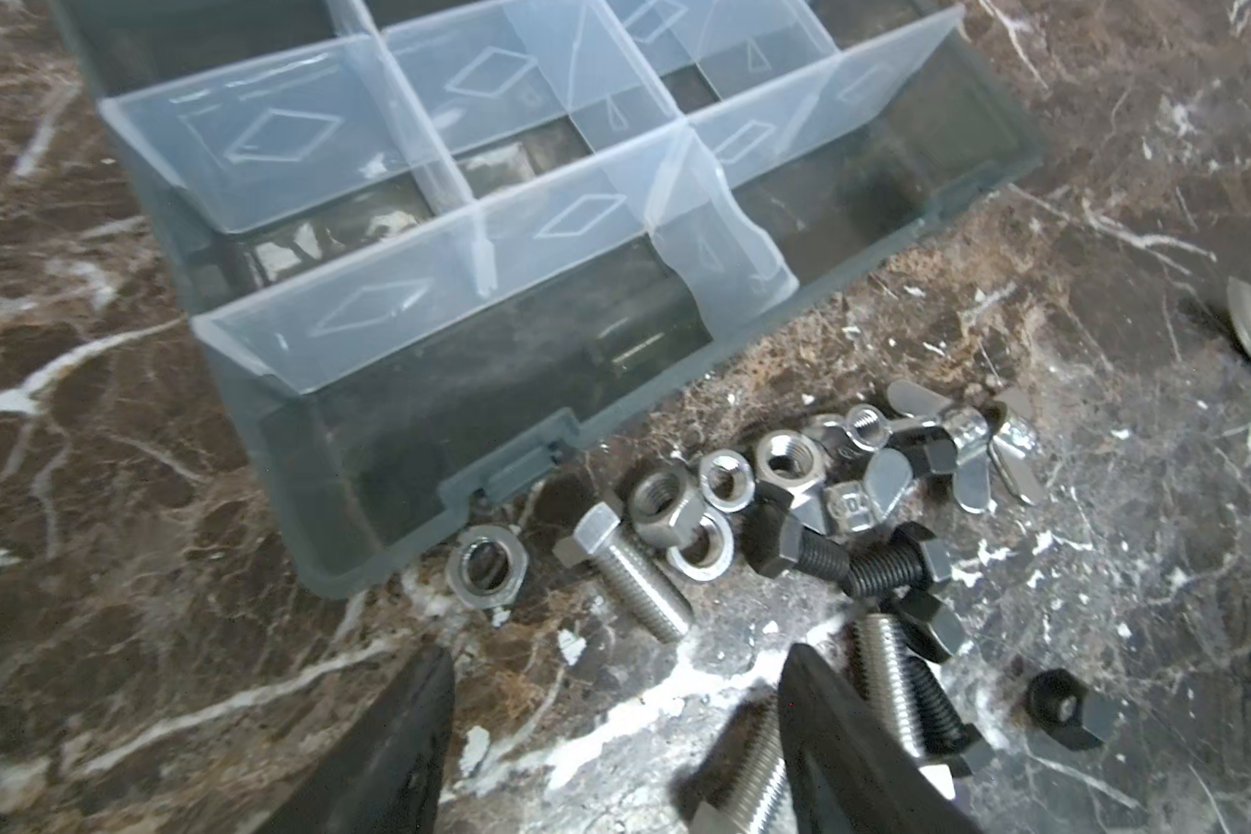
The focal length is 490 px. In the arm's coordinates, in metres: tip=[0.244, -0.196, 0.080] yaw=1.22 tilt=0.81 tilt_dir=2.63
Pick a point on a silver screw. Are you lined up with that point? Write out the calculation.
Silver screw: at (762, 795)
Where the gripper would land, going straight down: (572, 635)
Gap right in the picture ≈ 0.058 m
Gap up in the picture ≈ -0.043 m
Picture right, in the arm's axes = (cos(yaw), sin(yaw)) = (cos(1.22), sin(1.22)) = (0.344, 0.939)
Picture up, in the arm's axes = (-sin(yaw), cos(yaw)) = (-0.939, 0.344)
Move = gap right × picture right + gap up × picture up = 0.058 × (0.344, 0.939) + (-0.043) × (-0.939, 0.344) = (0.060, 0.040) m
Goal = tip + move = (0.244, -0.196) + (0.060, 0.040) = (0.304, -0.156) m
Distance to move = √(0.060² + 0.040²) = 0.072 m
Lined up (within 0.02 m)? 0.072 ≥ 0.02, so no
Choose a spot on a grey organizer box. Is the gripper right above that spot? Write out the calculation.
Grey organizer box: at (558, 252)
Where the gripper would land, going straight down: (572, 635)
Gap right in the picture ≈ -0.009 m
Gap up in the picture ≈ 0.124 m
Picture right, in the arm's axes = (cos(yaw), sin(yaw)) = (cos(1.22), sin(1.22)) = (0.344, 0.939)
Picture up, in the arm's axes = (-sin(yaw), cos(yaw)) = (-0.939, 0.344)
Move = gap right × picture right + gap up × picture up = -0.009 × (0.344, 0.939) + 0.124 × (-0.939, 0.344) = (-0.120, 0.034) m
Goal = tip + move = (0.244, -0.196) + (-0.120, 0.034) = (0.124, -0.162) m
Distance to move = √((-0.120)² + 0.034²) = 0.125 m
Lined up (within 0.02 m)? 0.125 ≥ 0.02, so no
